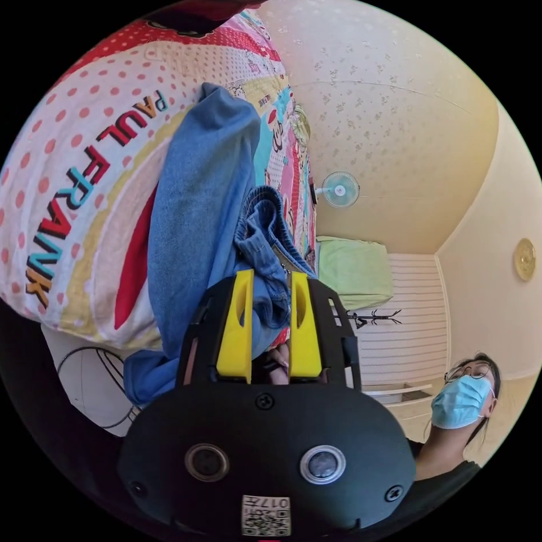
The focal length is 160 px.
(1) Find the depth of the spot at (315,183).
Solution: Approx. 1.48 m.
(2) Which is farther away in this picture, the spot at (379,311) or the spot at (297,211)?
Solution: The spot at (379,311).
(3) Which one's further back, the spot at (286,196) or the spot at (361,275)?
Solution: The spot at (361,275).
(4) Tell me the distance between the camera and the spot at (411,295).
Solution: Approx. 1.81 m.
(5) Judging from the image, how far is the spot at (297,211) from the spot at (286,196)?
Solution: Approx. 0.15 m.
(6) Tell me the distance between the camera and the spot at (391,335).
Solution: Approx. 1.72 m.
